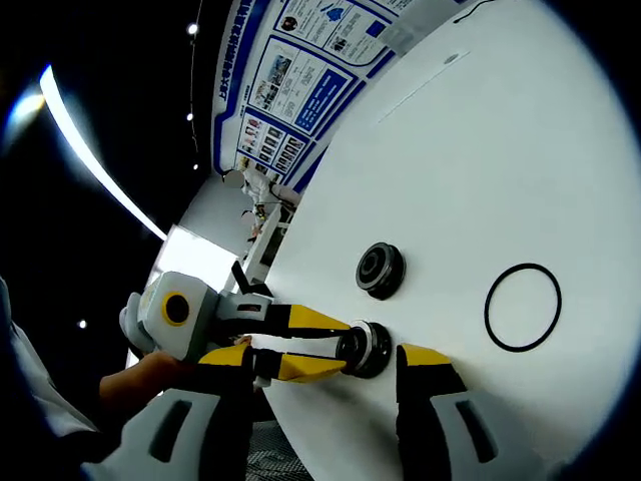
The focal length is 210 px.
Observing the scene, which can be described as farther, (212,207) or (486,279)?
(212,207)

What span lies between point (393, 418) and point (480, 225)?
13.0cm

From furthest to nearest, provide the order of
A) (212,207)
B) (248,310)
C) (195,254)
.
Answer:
(212,207), (195,254), (248,310)

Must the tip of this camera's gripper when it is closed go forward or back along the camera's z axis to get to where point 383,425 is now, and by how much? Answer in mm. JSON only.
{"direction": "back", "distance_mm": 31}

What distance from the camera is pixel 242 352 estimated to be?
3.58 inches

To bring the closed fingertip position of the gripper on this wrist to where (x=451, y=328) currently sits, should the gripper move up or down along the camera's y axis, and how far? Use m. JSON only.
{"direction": "up", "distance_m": 0.018}

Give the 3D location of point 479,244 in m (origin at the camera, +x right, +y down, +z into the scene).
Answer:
(0.093, -0.003, 0.103)

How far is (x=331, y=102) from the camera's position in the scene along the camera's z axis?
200.0 centimetres

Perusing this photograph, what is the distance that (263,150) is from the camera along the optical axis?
3.104 metres

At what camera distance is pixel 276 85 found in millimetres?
1898

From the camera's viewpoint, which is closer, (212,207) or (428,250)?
(428,250)

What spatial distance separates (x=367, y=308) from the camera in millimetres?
174

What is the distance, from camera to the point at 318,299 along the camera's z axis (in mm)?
264

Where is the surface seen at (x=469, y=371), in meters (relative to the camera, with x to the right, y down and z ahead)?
(0.071, 0.060, 0.073)

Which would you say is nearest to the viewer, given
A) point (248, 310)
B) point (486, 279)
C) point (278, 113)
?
point (486, 279)

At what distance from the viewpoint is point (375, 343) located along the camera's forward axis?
0.123 metres

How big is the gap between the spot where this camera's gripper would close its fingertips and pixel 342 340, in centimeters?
2.5

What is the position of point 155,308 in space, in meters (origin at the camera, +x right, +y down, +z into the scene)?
(-0.127, 0.045, 0.118)

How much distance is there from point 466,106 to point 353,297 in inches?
9.53

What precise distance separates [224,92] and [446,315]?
3.247 m

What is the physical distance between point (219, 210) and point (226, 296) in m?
4.481

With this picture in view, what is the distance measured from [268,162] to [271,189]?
1.507 m

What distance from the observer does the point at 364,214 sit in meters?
0.264

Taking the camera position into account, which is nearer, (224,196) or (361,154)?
(361,154)

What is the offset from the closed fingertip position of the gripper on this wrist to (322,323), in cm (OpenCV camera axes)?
(-0.6, -0.9, 1.9)

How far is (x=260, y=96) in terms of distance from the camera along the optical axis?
82.26 inches

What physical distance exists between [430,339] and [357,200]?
237 millimetres
